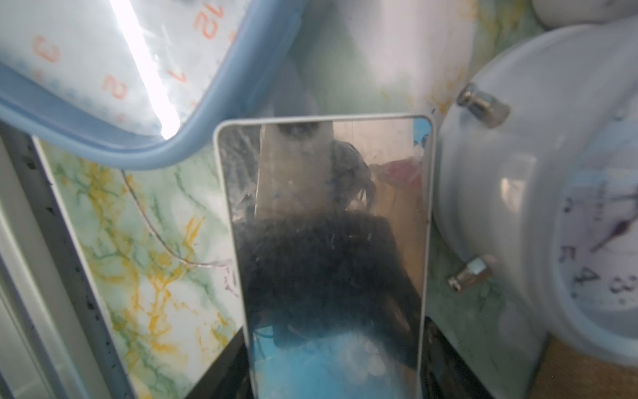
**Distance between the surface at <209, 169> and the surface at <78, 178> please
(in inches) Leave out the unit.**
2

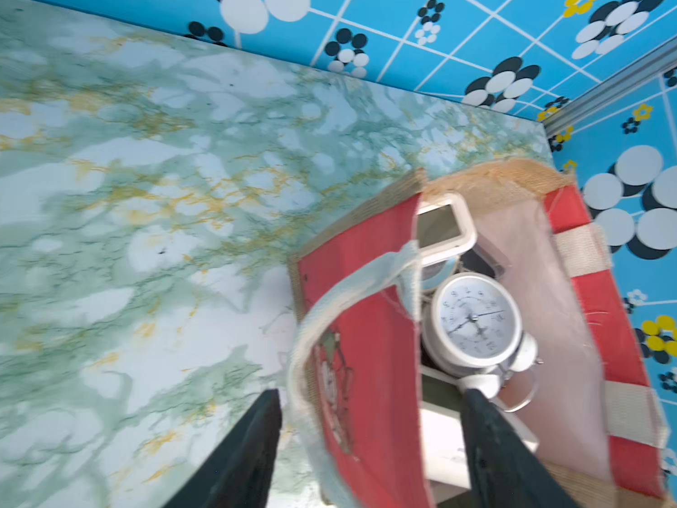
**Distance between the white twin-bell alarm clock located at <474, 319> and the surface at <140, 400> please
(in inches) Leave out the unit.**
12

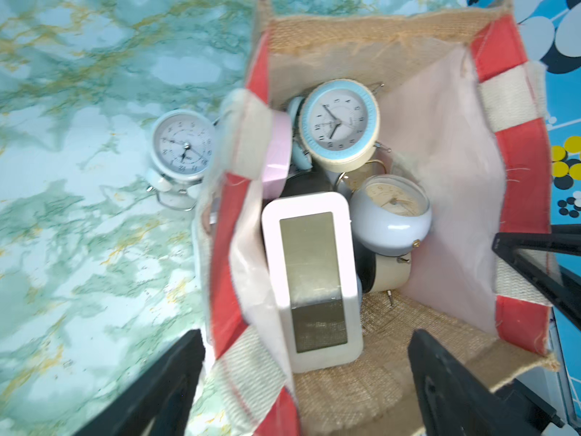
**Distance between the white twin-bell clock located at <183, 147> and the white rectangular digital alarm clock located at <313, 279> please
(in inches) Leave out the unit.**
8

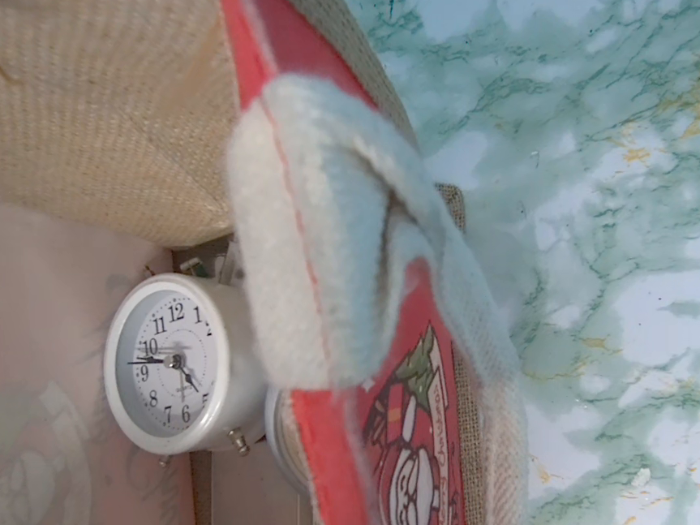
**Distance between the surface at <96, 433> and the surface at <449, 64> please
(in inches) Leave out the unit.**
10

